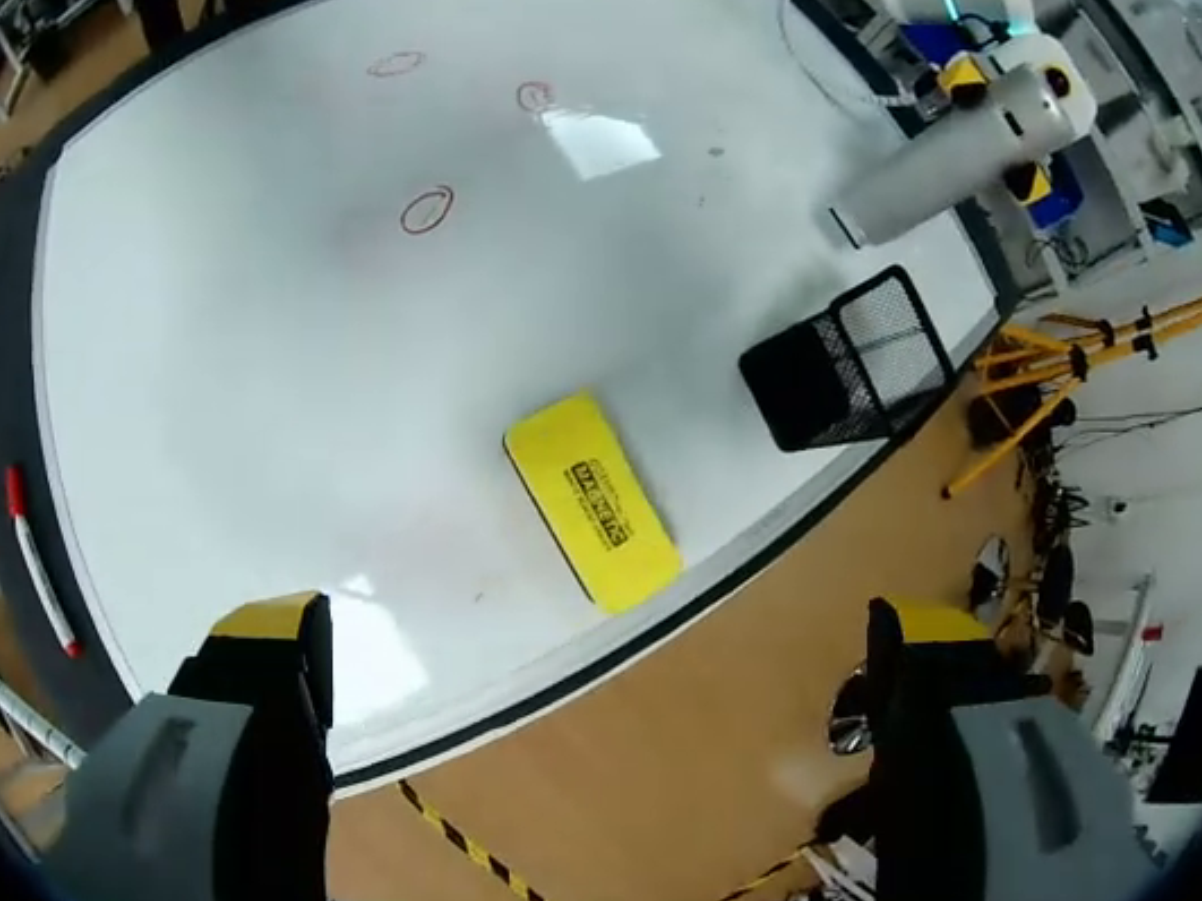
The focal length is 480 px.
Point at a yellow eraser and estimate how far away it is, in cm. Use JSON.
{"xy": [567, 453], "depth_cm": 23.1}
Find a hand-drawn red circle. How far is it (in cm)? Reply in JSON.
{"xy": [431, 207], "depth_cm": 26.3}
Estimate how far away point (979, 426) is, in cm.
145.9
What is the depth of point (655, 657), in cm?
101.6
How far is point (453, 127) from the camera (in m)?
0.277
